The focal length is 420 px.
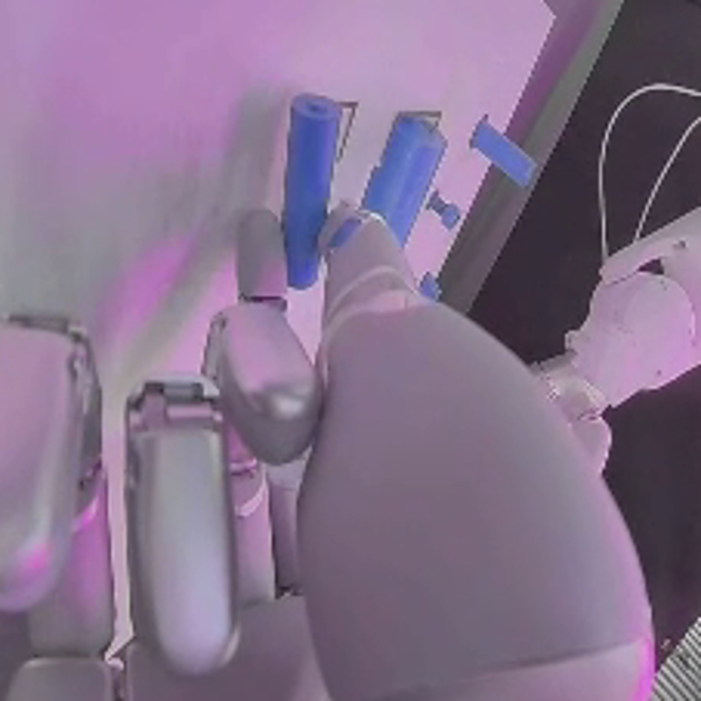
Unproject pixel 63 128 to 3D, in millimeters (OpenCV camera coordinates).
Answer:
(-59, -36, 68)

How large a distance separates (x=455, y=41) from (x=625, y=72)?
1.985 ft

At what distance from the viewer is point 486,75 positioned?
22.6 cm

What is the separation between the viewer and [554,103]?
0.446m

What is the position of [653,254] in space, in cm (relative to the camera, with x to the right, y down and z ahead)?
(31.5, -7.9, 36.2)

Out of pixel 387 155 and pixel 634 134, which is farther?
pixel 634 134

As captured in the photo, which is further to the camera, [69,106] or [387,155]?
[387,155]

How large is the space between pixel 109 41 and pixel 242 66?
0.038 metres

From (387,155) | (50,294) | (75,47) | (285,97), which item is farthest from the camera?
(387,155)

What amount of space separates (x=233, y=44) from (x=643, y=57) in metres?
0.744

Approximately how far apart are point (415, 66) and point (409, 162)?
4.4cm

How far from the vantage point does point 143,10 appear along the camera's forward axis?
6.8cm

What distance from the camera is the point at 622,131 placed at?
57.4cm

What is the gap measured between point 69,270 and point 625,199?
0.758 meters

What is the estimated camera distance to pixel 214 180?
0.112 meters

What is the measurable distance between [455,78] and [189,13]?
159 millimetres

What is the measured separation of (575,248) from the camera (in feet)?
2.182

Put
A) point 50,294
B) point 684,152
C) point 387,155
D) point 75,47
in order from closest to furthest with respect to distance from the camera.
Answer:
point 75,47, point 50,294, point 387,155, point 684,152

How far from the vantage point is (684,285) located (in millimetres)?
318

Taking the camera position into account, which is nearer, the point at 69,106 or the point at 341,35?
the point at 69,106

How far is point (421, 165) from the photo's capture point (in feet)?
0.495

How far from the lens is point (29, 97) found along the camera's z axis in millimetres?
59

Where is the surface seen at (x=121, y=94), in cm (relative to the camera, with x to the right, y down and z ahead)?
(-4.9, -4.4, 7.5)
